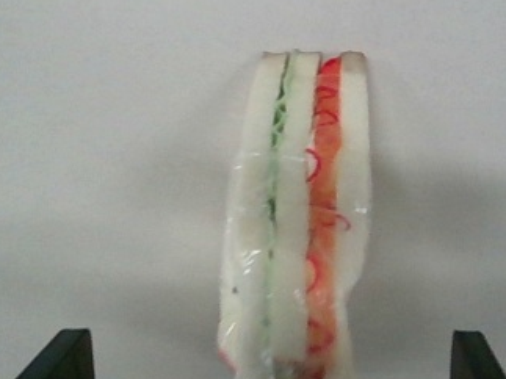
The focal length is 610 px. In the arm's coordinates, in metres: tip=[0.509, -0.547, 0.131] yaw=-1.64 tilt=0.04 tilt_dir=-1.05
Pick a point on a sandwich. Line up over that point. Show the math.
Sandwich: pixel (295, 232)
Going straight down, the gripper lands at: (282, 272)
Gap right in the image ≈ 0.005 m
Gap up in the image ≈ 0.013 m
Image right, in the arm's axes = (cos(yaw), sin(yaw)) = (cos(-1.64), sin(-1.64)) = (-0.069, -0.998)
Image up, in the arm's axes = (-sin(yaw), cos(yaw)) = (0.998, -0.069)
Move = gap right × image right + gap up × image up = 0.005 × (-0.069, -0.998) + 0.013 × (0.998, -0.069) = (0.013, -0.006) m
Goal = tip + move = (0.509, -0.547) + (0.013, -0.006) = (0.522, -0.553) m
Distance to move = √(0.013² + (-0.006)²) = 0.014 m
Lined up already (within 0.02 m)? 0.014 < 0.02, so yes
